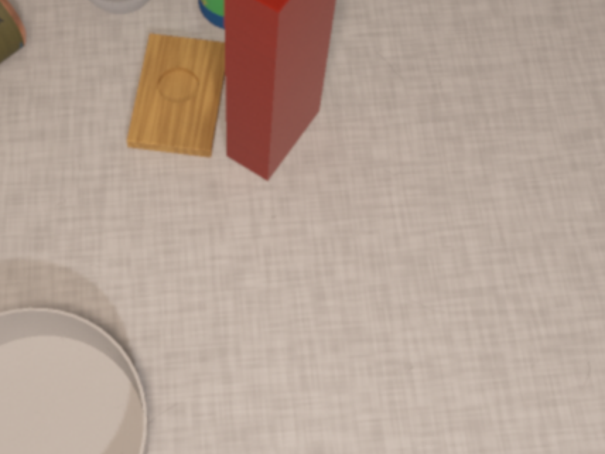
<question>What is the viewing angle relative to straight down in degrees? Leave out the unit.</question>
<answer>23</answer>
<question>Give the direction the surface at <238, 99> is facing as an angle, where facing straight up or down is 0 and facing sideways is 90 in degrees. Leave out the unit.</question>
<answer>90</answer>
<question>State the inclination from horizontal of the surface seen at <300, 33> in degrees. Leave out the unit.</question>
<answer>90</answer>
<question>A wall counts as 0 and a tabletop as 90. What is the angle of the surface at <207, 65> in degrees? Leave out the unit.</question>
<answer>90</answer>
